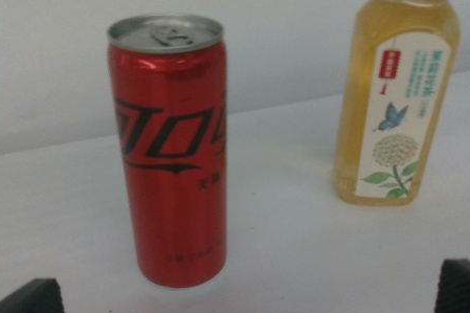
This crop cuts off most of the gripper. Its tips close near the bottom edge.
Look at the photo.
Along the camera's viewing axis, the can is 231 millimeters out.
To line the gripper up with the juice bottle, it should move 101 millimeters to the right and 8 millimeters up.
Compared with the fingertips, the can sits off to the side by 32 millimeters to the left.
